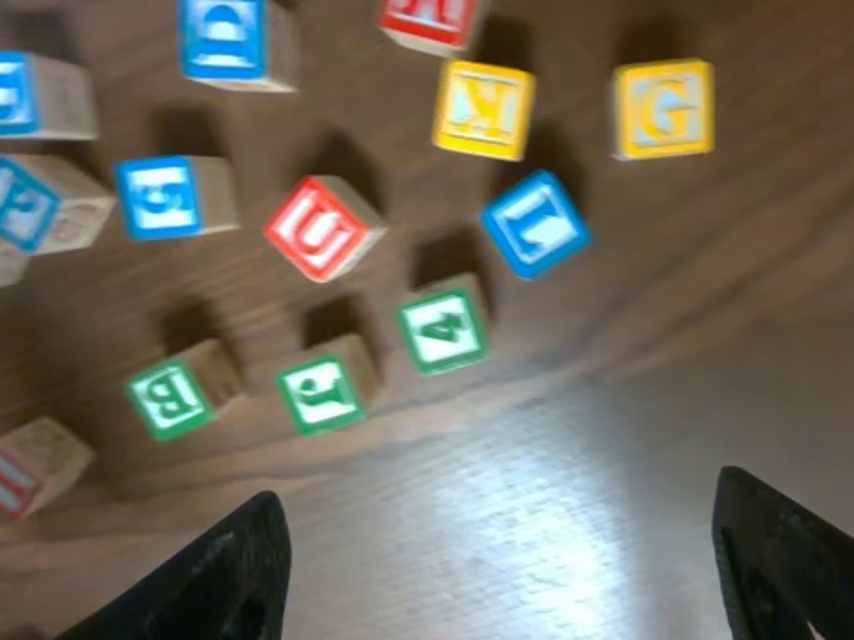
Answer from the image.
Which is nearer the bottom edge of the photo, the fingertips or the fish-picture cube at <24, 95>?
the fingertips
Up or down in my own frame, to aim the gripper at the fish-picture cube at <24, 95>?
up
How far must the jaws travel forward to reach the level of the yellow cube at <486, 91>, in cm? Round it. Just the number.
15
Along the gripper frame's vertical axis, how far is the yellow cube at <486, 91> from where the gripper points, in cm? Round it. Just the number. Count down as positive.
-6
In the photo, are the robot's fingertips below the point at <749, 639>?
no
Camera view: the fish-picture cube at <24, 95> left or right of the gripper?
left
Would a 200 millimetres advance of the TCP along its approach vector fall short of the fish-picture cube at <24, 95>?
no
